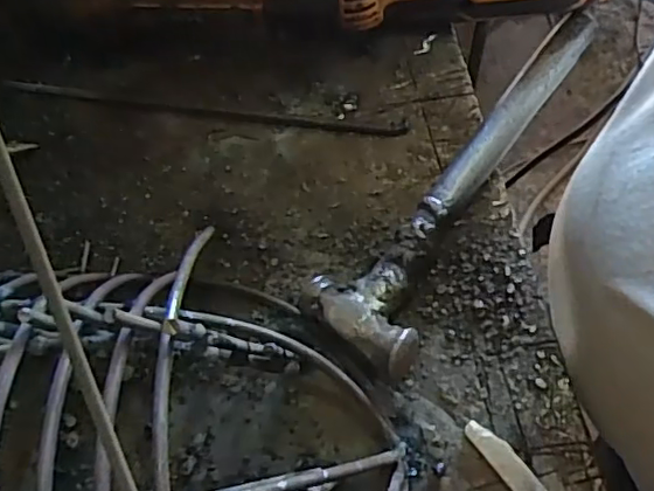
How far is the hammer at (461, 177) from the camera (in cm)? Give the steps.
Edges: (578, 11), (378, 372)
Real size across the view ≈ 22.1 cm
Size in pixels = √((578 − 378)² + (372 − 11)²) = 413 px
Focal length ≈ 660 px
Distance from the camera = focal length × real size ÷ size in pixels = 660 × 22.1 ÷ 413 = 35.3 cm
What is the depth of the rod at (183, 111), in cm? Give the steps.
Edges: (12, 88), (406, 131)
Real size across the view ≈ 23.7 cm
Size in pixels = √((406 − 12)² + (131 − 88)²) = 396 px
Distance from the camera = focal length × real size ÷ size in pixels = 660 × 23.7 ÷ 396 = 39.5 cm
